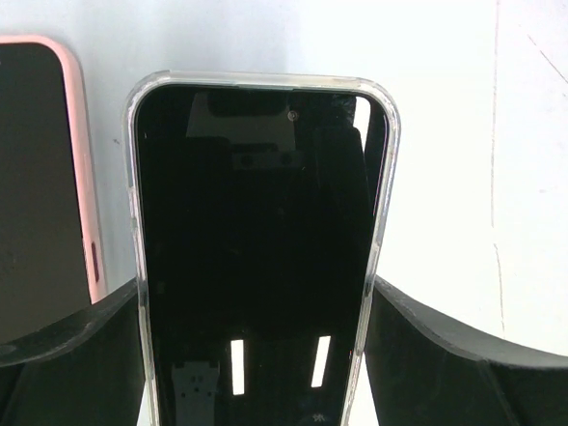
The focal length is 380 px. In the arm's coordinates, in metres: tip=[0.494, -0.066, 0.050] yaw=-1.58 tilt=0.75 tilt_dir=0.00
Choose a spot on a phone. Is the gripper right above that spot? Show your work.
Phone: pixel (260, 174)
Where the gripper would land: (257, 279)
Gap right in the picture ~ 0.003 m
Gap up in the picture ~ 0.040 m
Picture right, in the arm's axes = (cos(yaw), sin(yaw)) = (cos(-1.58), sin(-1.58)) = (-0.009, -1.000)
Picture up, in the arm's axes = (-sin(yaw), cos(yaw)) = (1.000, -0.009)
Move = gap right * picture right + gap up * picture up = 0.003 * (-0.009, -1.000) + 0.040 * (1.000, -0.009) = (0.040, -0.003) m
Target = tip + move = (0.494, -0.066) + (0.040, -0.003) = (0.534, -0.069) m
Length of the move = sqrt(0.040**2 + (-0.003)**2) = 0.040 m
Lined up (within 0.02 m)? 0.040 >= 0.02, so no
